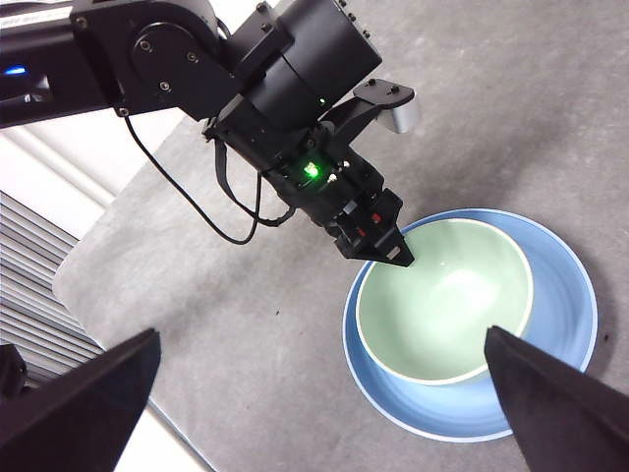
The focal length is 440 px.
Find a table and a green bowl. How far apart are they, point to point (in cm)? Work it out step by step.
Table: at (247, 325), depth ≈ 48.6 cm
Green bowl: at (442, 296), depth ≈ 38.5 cm
Gap across the image ≈ 19.3 cm
Depth gap = 48.6 − 38.5 = 10.1 cm
Distance = √(gap across the image² + depth gap²) = √(19.3² + 10.1²) = 21.8 cm
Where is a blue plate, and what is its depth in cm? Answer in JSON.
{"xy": [562, 315], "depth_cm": 34.0}
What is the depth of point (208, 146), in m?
0.74
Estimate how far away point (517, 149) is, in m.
0.45
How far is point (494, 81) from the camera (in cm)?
51.2
